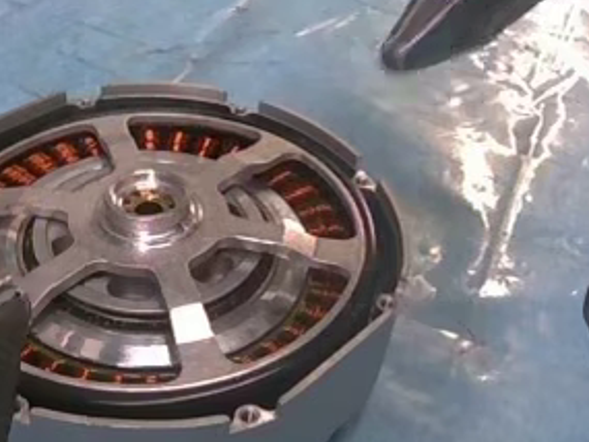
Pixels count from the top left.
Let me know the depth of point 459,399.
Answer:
18.3 centimetres.
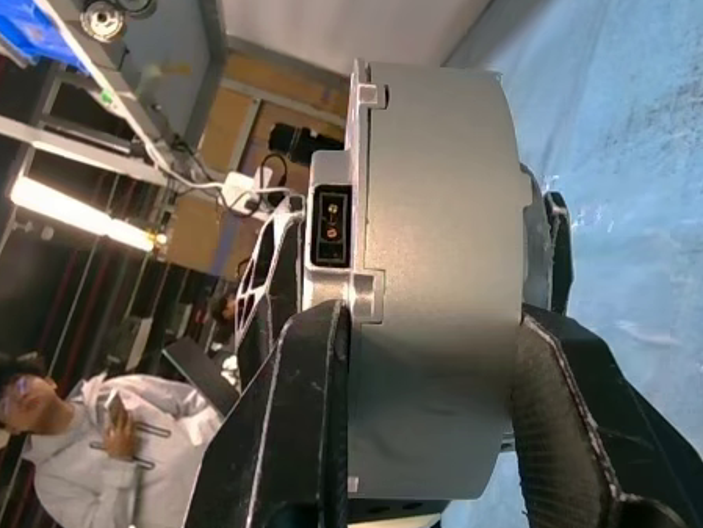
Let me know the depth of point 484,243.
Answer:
9.3 centimetres.
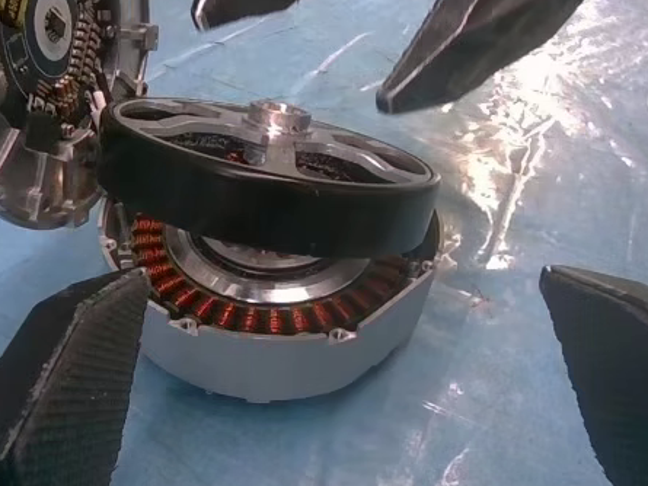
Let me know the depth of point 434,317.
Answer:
19.7 centimetres.
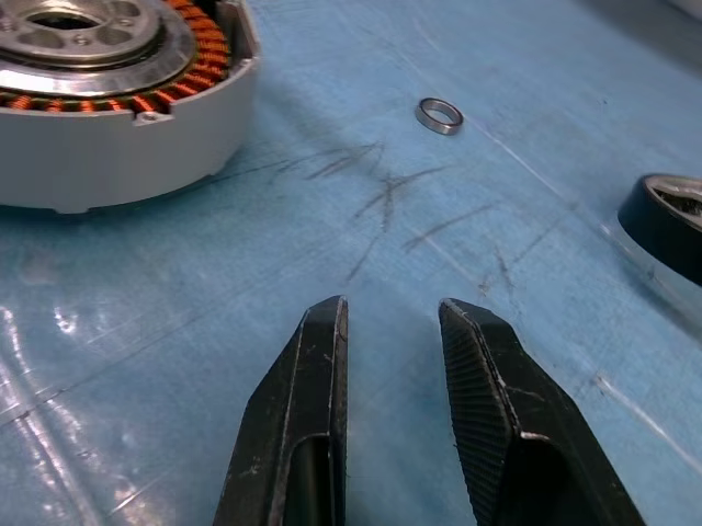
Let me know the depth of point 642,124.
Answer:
23.8 centimetres.
